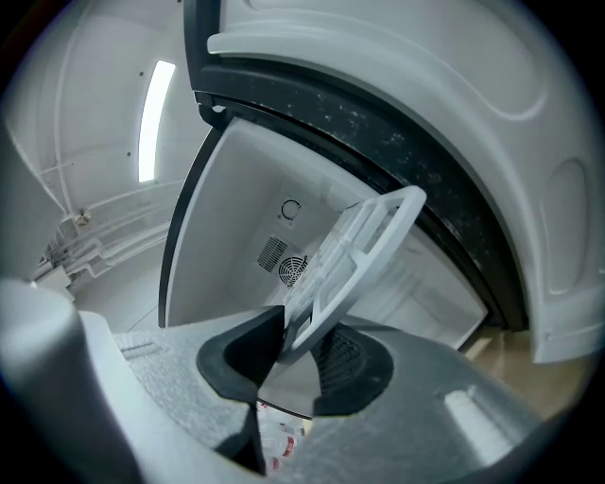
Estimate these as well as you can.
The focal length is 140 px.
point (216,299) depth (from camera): 361 mm
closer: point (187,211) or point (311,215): point (187,211)
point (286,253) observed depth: 343 mm
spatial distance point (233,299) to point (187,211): 335 mm
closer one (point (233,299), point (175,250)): point (175,250)
